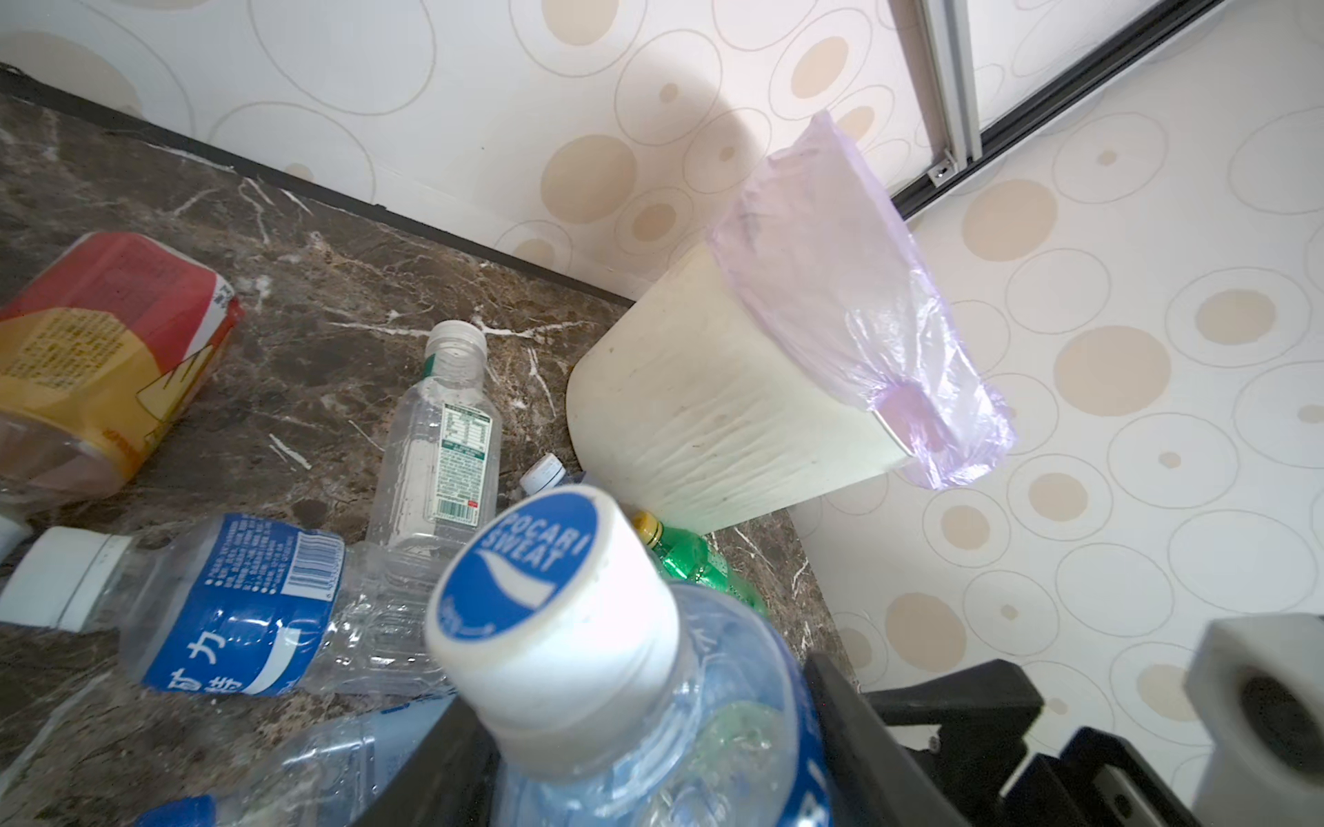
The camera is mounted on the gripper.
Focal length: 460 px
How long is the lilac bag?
around 10.1 in
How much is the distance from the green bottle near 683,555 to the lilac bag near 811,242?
I get 10.2 in.
